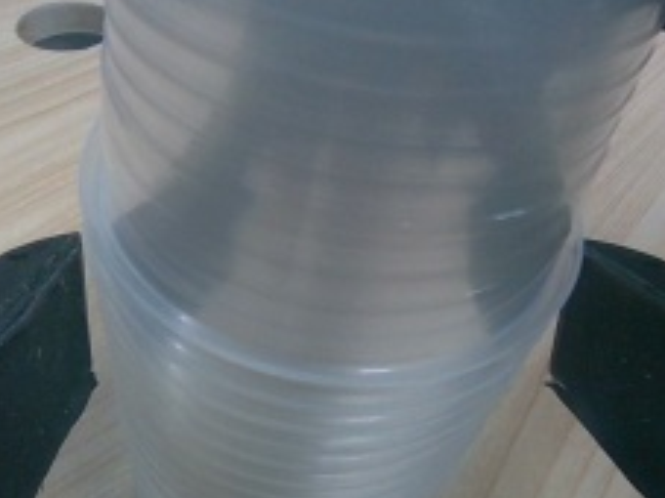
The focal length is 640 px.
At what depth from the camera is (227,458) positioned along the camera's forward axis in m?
0.088

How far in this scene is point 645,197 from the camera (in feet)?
0.888

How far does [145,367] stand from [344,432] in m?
0.029

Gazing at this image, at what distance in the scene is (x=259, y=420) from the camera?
0.081 meters

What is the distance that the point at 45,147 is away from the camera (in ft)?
0.781

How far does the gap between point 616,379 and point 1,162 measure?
219mm

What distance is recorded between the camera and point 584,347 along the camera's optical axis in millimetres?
97

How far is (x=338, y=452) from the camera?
8.5 centimetres

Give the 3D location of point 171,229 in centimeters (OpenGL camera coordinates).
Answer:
(-1.9, 0.2, -7.4)

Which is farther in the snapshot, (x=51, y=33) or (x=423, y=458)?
(x=51, y=33)

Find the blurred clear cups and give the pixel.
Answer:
(332, 268)

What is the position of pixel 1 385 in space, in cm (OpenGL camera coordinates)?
(-3.7, -1.5, -6.7)

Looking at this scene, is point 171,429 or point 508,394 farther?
point 508,394

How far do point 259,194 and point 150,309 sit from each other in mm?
24

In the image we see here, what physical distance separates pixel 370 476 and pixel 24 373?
4.8cm

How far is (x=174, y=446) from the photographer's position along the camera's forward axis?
0.303ft

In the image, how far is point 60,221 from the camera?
212 millimetres

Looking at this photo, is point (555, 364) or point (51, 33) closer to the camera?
point (555, 364)
